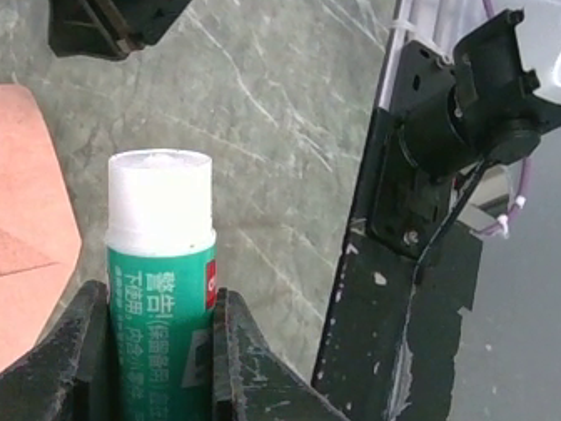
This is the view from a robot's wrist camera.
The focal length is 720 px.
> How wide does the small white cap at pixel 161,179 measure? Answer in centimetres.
1.7 centimeters
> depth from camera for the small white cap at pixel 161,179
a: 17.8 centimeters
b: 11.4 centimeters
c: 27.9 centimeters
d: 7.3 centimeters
b
